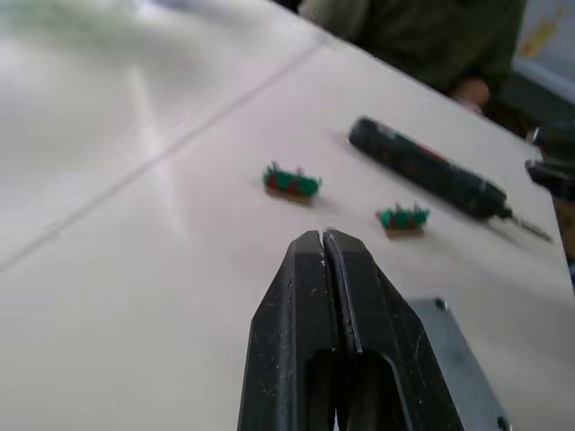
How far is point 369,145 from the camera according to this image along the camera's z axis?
37.5cm

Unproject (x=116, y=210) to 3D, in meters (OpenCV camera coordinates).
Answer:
(-0.116, -0.003, 0.237)

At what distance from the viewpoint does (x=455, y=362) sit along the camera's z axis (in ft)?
0.73

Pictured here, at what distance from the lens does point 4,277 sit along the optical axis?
18.5cm

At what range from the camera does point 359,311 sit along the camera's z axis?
6.2cm

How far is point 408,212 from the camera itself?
0.31 meters

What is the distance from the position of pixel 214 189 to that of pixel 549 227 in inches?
14.65

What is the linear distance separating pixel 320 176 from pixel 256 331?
0.902 feet

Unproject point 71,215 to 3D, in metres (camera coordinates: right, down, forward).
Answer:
(-0.138, 0.001, 0.222)

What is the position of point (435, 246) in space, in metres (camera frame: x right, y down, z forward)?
(0.131, 0.028, 0.314)

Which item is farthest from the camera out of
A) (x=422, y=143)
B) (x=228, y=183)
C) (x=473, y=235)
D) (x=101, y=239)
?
(x=422, y=143)

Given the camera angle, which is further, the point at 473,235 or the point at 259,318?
the point at 473,235

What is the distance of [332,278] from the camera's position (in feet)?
0.24

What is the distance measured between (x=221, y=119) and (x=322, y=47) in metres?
0.32

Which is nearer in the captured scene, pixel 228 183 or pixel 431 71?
pixel 228 183

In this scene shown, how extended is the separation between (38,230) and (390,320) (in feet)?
0.73

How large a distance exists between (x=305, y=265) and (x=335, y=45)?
25.06 inches

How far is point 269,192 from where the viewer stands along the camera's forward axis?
0.29 meters

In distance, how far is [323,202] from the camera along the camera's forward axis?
0.31 meters

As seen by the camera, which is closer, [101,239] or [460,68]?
[101,239]

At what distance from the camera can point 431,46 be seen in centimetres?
80.7

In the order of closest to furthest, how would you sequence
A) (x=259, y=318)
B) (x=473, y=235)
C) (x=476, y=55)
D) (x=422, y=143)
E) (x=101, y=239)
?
(x=259, y=318) → (x=101, y=239) → (x=473, y=235) → (x=422, y=143) → (x=476, y=55)
